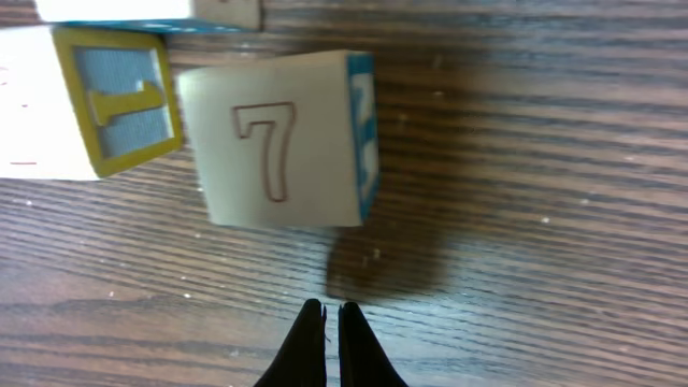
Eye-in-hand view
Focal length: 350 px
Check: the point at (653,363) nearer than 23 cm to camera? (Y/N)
Y.
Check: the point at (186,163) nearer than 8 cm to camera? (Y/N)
N.
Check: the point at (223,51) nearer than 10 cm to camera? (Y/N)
Y.
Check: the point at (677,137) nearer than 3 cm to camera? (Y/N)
N.
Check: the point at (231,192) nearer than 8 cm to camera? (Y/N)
Y.
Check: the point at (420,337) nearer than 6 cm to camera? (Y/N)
N.
